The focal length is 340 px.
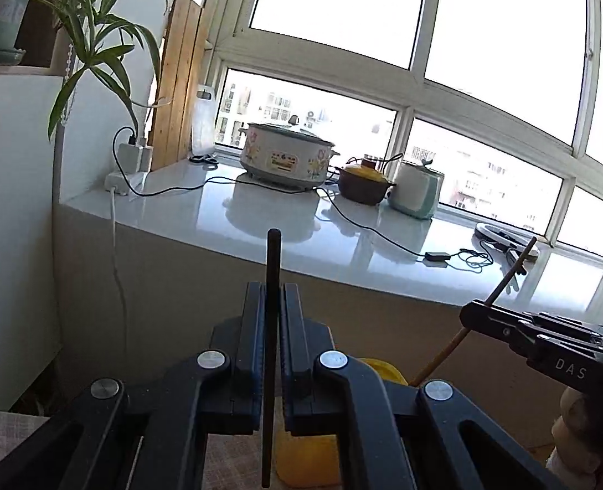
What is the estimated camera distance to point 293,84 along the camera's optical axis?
3.590 ft

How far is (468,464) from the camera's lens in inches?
1.97

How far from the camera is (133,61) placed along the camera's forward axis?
522 millimetres

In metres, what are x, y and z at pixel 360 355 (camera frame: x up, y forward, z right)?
(-0.177, 0.524, 0.096)

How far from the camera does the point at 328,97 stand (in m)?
1.11

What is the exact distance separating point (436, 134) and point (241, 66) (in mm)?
748

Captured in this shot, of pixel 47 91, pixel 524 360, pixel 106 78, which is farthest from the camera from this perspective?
pixel 524 360

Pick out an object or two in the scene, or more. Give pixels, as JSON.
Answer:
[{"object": "black chopstick", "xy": [271, 276]}]

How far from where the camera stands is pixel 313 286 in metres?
0.48

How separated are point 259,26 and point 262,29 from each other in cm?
2.7

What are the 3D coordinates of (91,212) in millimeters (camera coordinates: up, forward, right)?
(43, 447, -318)

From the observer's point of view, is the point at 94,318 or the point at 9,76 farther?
the point at 94,318

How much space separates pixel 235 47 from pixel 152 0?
0.54 meters

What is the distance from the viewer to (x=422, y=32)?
3.262ft

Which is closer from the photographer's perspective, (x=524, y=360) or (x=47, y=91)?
(x=47, y=91)

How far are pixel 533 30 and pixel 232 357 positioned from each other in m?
1.63

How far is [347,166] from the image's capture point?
101.1 centimetres

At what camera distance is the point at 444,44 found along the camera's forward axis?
1027 millimetres
